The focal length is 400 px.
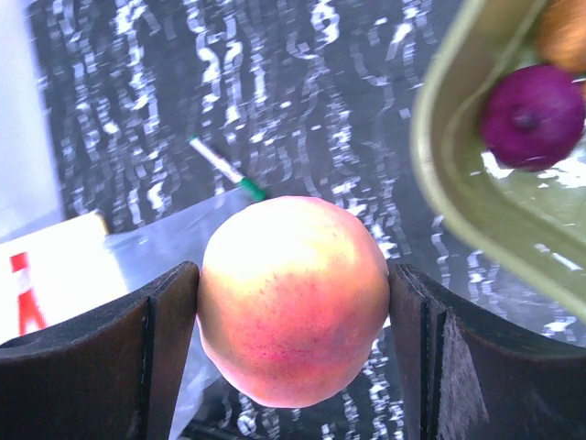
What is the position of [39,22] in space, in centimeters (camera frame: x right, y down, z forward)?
(-41.9, -32.7, 68.2)

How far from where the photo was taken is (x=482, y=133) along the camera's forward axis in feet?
0.98

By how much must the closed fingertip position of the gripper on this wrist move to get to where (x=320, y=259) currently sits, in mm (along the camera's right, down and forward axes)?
(8, -6, -26)

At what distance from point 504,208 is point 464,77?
142 mm

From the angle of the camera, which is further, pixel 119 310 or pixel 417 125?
pixel 417 125

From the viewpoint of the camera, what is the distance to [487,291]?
36.7cm

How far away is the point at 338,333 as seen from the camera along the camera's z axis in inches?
4.78

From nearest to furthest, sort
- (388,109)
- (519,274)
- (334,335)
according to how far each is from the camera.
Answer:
(334,335) → (519,274) → (388,109)

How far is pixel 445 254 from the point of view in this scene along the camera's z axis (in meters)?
0.38

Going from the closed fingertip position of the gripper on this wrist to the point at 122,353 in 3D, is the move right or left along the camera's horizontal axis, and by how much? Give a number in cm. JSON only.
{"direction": "left", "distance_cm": 3.7}

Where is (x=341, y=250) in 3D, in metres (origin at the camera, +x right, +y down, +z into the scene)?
(0.015, 0.010, 0.126)

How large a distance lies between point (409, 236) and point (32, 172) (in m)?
0.67

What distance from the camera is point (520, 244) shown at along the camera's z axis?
24.2 cm

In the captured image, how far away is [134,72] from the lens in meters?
0.58

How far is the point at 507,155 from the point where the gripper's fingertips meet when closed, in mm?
221

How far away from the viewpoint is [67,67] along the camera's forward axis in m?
0.66

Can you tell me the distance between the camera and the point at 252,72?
47.4 cm

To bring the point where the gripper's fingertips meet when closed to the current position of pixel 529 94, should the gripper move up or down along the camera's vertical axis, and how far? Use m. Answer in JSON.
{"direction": "up", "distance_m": 0.106}

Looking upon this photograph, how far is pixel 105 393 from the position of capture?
0.08 metres

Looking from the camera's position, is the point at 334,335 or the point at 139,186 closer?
the point at 334,335

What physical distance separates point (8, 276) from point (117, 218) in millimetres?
177

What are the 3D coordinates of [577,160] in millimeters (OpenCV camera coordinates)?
(233, -49, 309)

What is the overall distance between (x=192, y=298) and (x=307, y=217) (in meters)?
0.05

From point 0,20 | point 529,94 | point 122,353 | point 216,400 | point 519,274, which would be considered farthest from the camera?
point 0,20

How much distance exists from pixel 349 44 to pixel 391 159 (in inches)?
4.96

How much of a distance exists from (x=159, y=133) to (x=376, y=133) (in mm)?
321

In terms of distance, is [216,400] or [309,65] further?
[216,400]
